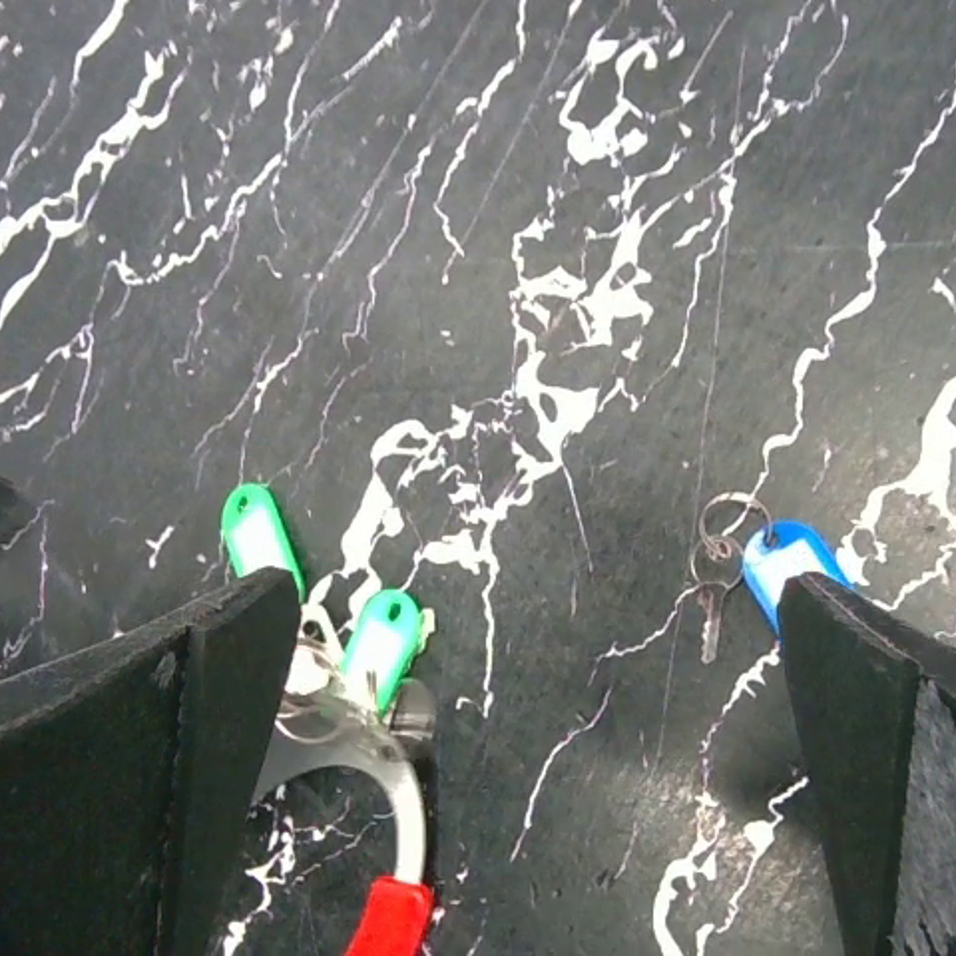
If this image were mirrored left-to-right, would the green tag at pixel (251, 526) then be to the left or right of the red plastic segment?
right
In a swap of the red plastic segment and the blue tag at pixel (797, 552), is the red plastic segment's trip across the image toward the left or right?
right
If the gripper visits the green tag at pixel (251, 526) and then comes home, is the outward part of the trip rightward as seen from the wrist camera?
no
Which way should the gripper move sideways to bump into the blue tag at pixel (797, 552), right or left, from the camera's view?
right
